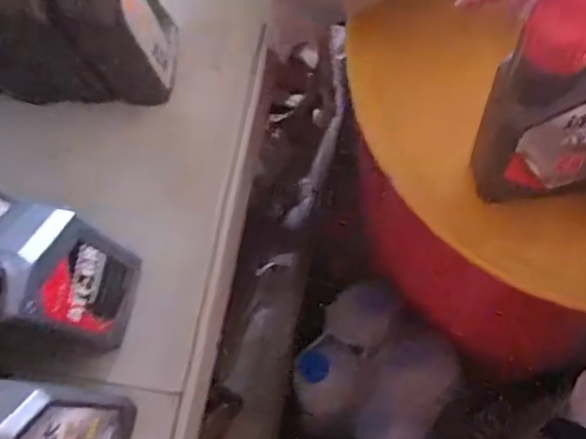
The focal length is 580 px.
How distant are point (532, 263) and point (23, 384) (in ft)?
1.494

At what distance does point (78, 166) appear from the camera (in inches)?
28.44

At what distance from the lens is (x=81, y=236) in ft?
1.820

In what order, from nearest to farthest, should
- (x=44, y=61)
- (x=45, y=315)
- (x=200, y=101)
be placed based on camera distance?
(x=45, y=315)
(x=44, y=61)
(x=200, y=101)

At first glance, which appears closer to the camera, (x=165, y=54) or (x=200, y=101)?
(x=165, y=54)

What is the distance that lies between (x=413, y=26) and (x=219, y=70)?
0.316m

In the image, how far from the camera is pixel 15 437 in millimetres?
432

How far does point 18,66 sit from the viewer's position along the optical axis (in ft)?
2.293

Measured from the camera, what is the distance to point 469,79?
53.8 centimetres

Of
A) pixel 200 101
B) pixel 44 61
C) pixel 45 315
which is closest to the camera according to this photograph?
pixel 45 315

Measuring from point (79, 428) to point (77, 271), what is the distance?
0.450 ft

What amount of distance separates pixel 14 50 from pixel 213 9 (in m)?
0.248

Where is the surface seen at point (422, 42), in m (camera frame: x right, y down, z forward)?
(0.125, -0.165, 0.555)

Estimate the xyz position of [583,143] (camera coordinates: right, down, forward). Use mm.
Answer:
(219, -57, 417)

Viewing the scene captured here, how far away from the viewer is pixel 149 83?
0.725 meters

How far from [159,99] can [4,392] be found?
1.310ft

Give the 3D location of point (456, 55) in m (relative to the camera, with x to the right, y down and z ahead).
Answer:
(0.154, -0.150, 0.539)

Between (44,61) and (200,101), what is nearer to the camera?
(44,61)

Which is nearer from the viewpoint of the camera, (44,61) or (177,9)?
(44,61)

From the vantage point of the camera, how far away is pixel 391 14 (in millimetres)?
565

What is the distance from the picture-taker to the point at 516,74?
0.363m

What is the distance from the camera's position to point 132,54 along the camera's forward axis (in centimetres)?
69.2

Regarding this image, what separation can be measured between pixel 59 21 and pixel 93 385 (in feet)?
1.242
